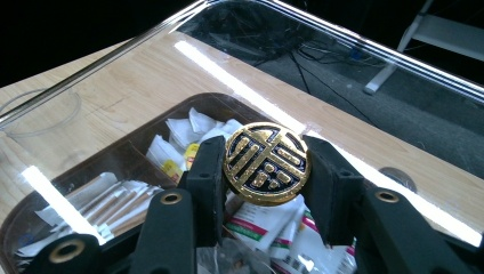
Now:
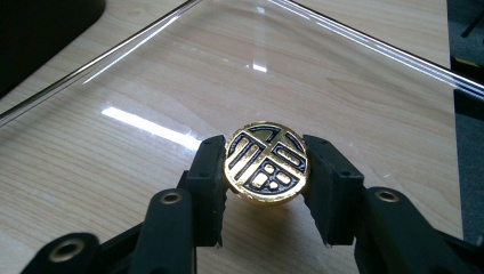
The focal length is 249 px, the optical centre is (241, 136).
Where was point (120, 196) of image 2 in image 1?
out of view
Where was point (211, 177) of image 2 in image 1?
on the gripper
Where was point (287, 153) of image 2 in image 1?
moved
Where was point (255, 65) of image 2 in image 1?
out of view
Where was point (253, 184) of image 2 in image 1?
moved
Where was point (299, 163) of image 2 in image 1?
moved
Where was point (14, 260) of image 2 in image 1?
out of view
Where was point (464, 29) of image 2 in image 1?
out of view
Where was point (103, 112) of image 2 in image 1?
out of view
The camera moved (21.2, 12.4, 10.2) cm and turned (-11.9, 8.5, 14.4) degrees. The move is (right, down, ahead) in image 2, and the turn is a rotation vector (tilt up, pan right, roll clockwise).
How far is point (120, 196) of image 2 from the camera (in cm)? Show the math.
Same point in image 1: out of view, so can't triangulate
Depth by eye ~ 12.0 cm
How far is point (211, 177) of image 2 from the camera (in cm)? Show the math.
Same point in image 1: it moves with the camera, so can't triangulate
Depth by eye ~ 7.1 cm
